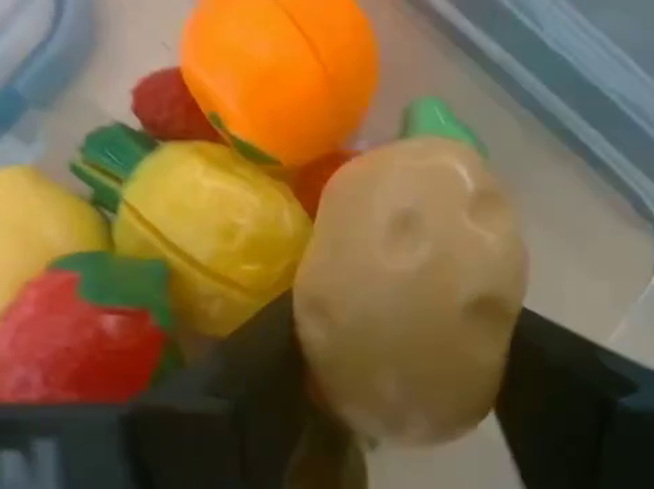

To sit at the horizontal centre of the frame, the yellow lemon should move right.
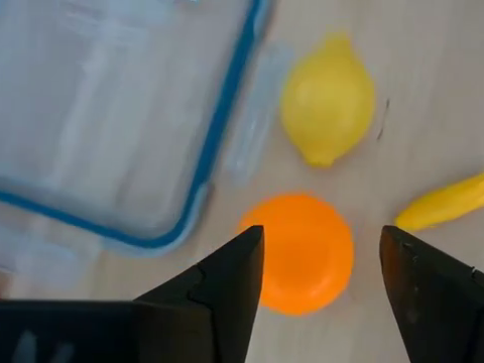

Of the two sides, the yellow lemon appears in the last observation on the right.
